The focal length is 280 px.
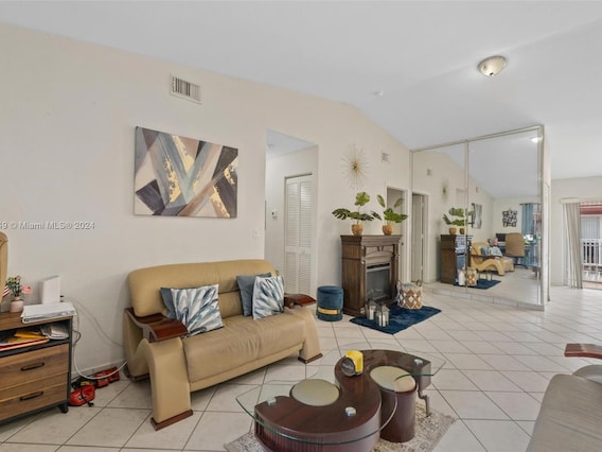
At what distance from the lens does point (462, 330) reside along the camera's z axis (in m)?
3.56

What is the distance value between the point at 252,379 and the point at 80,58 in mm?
3028

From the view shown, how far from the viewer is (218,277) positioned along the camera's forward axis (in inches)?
108

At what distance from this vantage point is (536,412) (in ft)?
6.53

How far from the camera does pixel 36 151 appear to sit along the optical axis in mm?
2146

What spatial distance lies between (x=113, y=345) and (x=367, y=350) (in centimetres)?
217

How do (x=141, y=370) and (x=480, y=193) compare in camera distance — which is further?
(x=480, y=193)

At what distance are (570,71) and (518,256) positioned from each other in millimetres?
2703

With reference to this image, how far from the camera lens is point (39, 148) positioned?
2.16 m

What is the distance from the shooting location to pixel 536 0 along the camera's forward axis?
236 cm

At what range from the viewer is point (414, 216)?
20.0 ft

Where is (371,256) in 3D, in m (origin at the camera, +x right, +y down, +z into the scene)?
(1.05, 0.45, 4.27)

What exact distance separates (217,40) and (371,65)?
1.73 m

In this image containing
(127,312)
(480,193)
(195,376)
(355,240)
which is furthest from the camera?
(480,193)

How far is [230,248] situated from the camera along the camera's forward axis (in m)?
3.24

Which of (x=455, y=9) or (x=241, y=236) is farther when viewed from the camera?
(x=241, y=236)

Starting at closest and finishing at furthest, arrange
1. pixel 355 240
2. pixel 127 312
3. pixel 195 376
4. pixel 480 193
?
pixel 195 376 → pixel 127 312 → pixel 355 240 → pixel 480 193

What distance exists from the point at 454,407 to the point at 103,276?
9.64 feet

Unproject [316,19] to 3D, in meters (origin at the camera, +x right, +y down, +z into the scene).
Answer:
(0.13, -1.78, 2.45)

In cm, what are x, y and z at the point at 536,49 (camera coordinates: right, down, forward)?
(252, -189, 306)

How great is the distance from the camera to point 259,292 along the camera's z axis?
107 inches

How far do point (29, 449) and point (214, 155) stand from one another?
256 cm

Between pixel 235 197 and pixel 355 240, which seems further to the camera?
pixel 355 240
